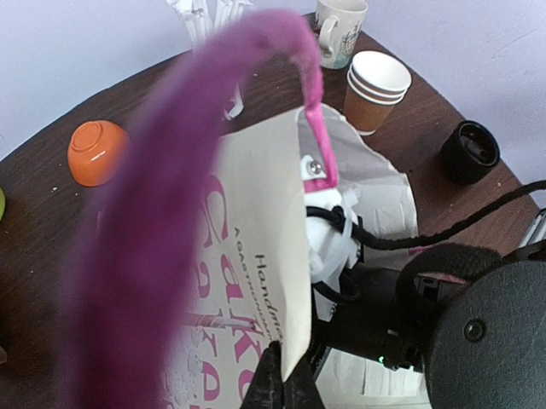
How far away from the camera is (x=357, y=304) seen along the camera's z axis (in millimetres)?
142

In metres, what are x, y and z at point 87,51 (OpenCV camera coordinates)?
(-0.362, -0.302, 0.393)

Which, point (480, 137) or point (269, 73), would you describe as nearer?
point (480, 137)

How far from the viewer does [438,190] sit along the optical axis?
418 millimetres

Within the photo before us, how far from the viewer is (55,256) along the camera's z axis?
0.334m

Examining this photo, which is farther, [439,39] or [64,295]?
[439,39]

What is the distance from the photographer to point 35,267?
32.4 cm

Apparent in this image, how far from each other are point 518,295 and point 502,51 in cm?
58.8

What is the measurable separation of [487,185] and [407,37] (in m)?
0.399

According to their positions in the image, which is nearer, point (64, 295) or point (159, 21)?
point (64, 295)

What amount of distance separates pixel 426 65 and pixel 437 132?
0.224 meters

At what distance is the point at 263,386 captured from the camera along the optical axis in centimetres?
6.7

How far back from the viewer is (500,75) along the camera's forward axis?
41.2 cm

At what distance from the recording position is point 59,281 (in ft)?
1.053

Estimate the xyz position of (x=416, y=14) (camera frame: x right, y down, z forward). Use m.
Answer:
(0.308, -0.452, 0.494)

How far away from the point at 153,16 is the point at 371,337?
602mm

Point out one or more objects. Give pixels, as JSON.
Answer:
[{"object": "paper bag", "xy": [256, 247]}]

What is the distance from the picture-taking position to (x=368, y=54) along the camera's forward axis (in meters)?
0.363
